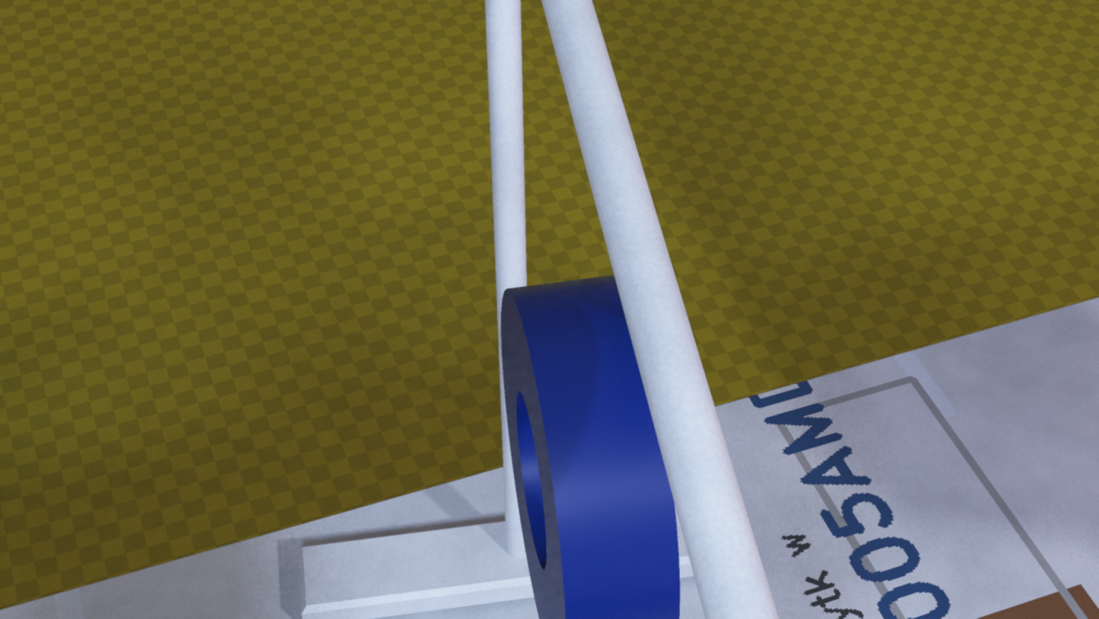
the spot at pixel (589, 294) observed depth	0.288 meters.
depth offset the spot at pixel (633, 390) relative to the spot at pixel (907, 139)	-1.690 meters.
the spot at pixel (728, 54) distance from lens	2.081 meters.
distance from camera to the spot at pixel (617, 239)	0.270 meters.
